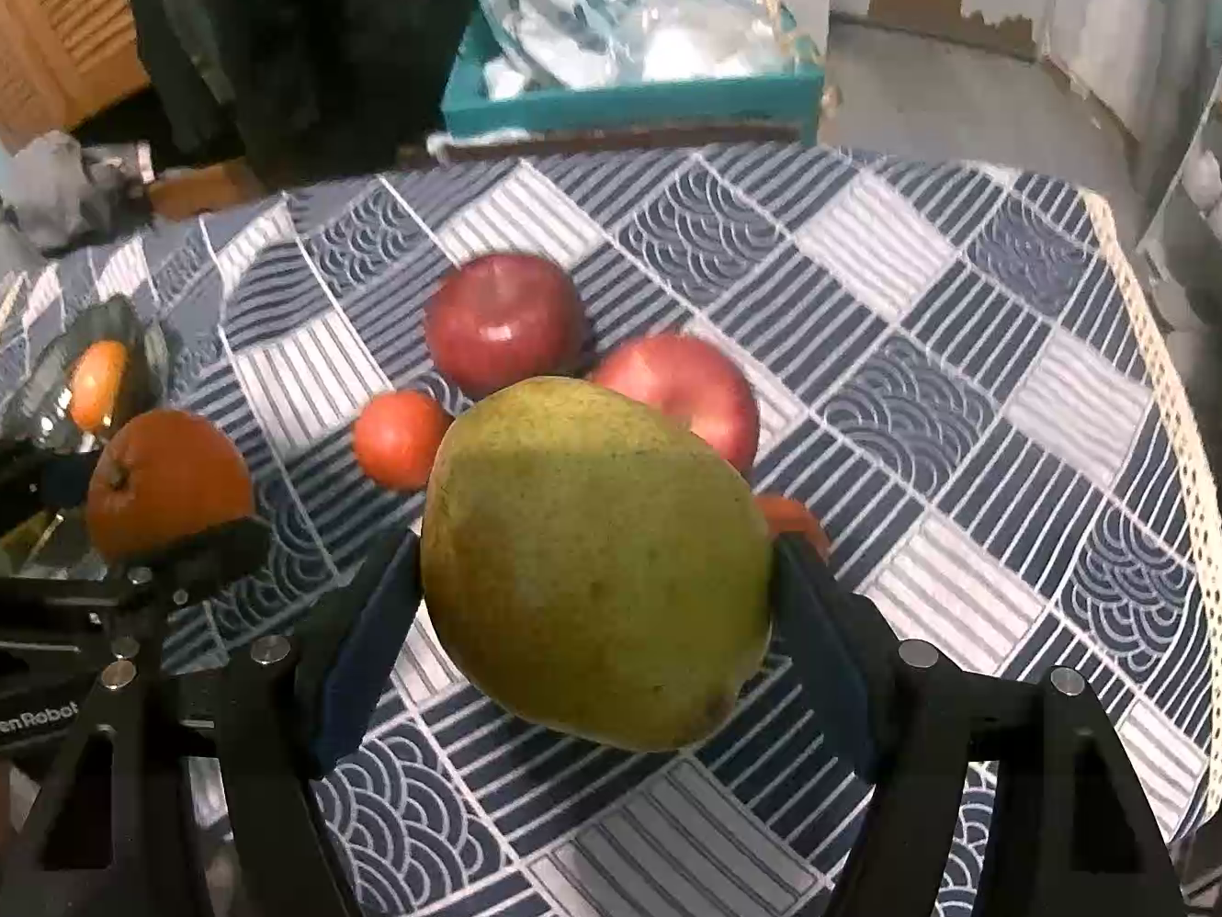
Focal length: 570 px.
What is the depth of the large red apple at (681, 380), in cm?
21.6
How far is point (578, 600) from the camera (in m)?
0.092
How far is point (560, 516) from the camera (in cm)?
9.6
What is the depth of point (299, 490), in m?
0.257
